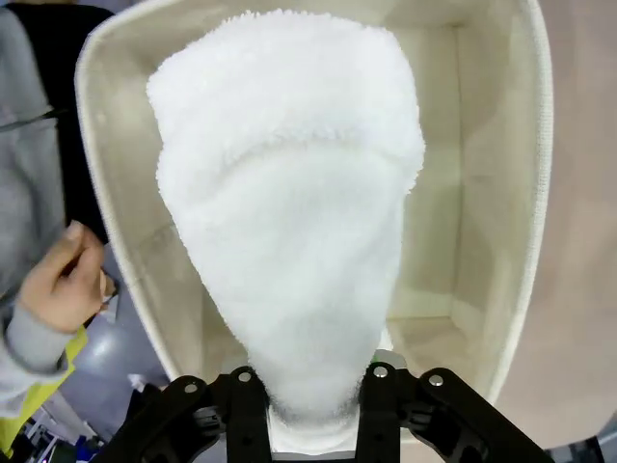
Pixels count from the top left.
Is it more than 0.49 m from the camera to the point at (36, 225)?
No.
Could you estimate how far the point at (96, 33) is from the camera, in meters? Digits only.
0.132
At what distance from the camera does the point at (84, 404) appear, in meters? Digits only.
2.407
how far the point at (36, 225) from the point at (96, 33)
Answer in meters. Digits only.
0.272
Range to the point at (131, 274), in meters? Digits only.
0.185
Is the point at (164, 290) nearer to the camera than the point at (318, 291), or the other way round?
point at (318, 291)
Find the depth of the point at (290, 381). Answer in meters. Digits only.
0.102
